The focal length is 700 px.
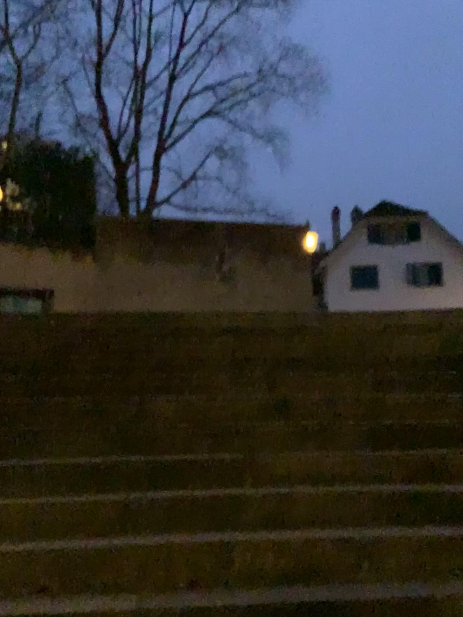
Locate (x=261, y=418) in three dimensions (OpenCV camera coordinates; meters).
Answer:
(0.18, 0.66, 4.20)

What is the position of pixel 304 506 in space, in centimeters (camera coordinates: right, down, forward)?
(34, 93, 326)

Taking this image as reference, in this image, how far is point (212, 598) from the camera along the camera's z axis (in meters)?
2.57

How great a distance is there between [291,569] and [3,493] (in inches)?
56.1

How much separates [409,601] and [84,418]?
220cm

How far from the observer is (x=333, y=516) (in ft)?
10.4

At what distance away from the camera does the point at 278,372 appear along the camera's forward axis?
490 cm

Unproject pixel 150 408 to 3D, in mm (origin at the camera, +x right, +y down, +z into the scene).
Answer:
(-496, 614, 4291)

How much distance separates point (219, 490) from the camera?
340 cm

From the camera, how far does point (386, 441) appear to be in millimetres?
3838

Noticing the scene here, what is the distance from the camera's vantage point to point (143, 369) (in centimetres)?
493

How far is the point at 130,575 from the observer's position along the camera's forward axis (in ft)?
9.04

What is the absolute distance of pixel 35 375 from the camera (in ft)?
15.4

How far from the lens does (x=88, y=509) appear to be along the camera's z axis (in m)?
3.19
